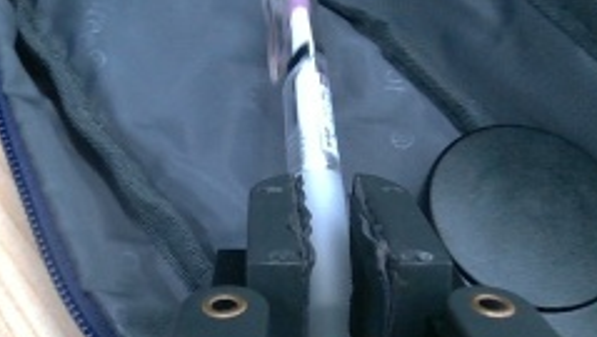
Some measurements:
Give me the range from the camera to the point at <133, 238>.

about 0.129 metres

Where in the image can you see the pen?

<310, 146>

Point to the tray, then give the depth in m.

not visible

